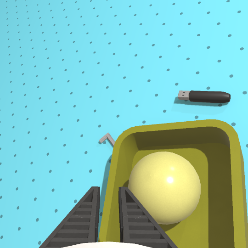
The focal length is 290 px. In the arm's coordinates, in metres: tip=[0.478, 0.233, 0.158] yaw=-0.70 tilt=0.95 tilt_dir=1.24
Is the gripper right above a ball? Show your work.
Ball: at (166, 186)
Where the gripper would land if lowered straight down: (170, 233)
Offset right in the picture ≈ 0.015 m
Offset up in the picture ≈ 0.021 m
Picture right, in the arm's axes = (cos(yaw), sin(yaw)) = (cos(-0.70), sin(-0.70)) = (0.765, -0.644)
Picture up, in the arm's axes = (-sin(yaw), cos(yaw)) = (0.644, 0.765)
Move = offset right × picture right + offset up × picture up = 0.015 × (0.765, -0.644) + 0.021 × (0.644, 0.765) = (0.025, 0.006) m
Goal = tip + move = (0.478, 0.233) + (0.025, 0.006) = (0.503, 0.239) m
Distance to move = √(0.025² + 0.006²) = 0.026 m
Lined up (within 0.02 m)? 0.026 ≥ 0.02, so no
